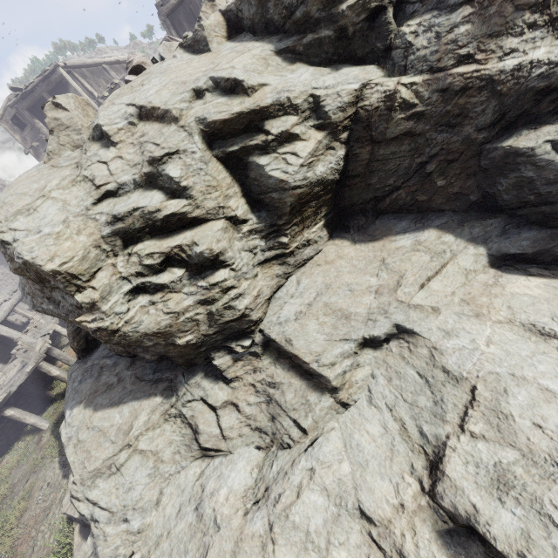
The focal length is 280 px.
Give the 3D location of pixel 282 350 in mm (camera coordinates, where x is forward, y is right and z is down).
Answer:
(4637, 65, 1195)

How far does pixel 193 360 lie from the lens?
16.4 ft

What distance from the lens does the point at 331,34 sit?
4.04 m

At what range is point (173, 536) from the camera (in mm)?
4367

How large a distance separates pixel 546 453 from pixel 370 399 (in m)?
1.87

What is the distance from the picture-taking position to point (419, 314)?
409 centimetres

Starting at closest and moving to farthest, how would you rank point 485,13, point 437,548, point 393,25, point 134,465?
1. point 437,548
2. point 485,13
3. point 393,25
4. point 134,465

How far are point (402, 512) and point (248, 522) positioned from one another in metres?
2.01

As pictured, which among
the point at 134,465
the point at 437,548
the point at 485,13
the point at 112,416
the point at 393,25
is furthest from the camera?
the point at 112,416

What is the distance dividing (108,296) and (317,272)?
10.8 ft

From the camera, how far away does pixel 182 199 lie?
3.97 meters

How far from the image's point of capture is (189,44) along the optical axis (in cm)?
481

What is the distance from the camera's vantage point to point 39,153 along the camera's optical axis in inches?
943

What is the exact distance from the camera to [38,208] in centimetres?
402

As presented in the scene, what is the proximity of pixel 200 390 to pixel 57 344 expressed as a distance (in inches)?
843

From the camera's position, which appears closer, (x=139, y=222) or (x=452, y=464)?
(x=452, y=464)

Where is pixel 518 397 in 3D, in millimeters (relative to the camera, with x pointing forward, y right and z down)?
(3020, 2590, 1279)

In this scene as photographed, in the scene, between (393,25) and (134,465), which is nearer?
(393,25)

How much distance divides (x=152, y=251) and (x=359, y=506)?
170 inches

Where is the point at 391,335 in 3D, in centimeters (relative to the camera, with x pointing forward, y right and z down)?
(422, 169, 85)

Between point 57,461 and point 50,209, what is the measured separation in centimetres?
1155

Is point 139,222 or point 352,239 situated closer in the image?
point 139,222

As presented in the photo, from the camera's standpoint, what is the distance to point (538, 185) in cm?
397
